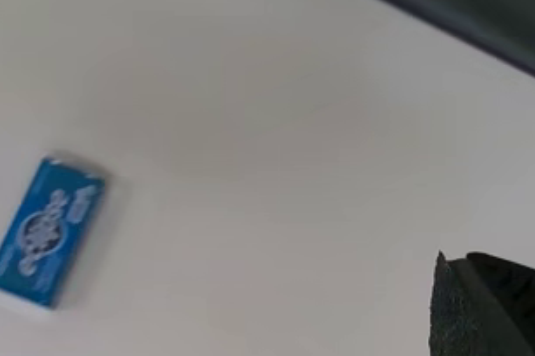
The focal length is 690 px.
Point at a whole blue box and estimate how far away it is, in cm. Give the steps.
Position in the image: (63, 196)
Edge pixels: (18, 295), (74, 165)
Size in pixels = sqrt((74 - 18)^2 + (295 - 165)^2) = 142 px
Actual size: about 7.9 cm
Depth = focal length * actual size / size in pixels = 690 * 7.9 / 142 = 38.4 cm
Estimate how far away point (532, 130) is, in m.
0.458
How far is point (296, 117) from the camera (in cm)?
43.6
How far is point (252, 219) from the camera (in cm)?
41.4
